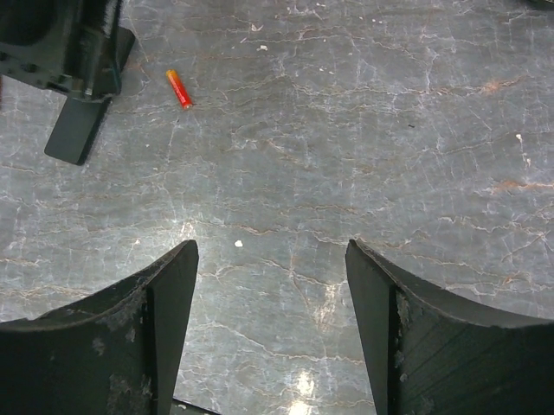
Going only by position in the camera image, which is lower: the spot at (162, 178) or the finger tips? The finger tips.
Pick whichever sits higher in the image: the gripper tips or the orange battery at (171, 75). The orange battery at (171, 75).
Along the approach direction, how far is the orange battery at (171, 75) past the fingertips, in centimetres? 23.9 cm.
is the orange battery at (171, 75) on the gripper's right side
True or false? False.
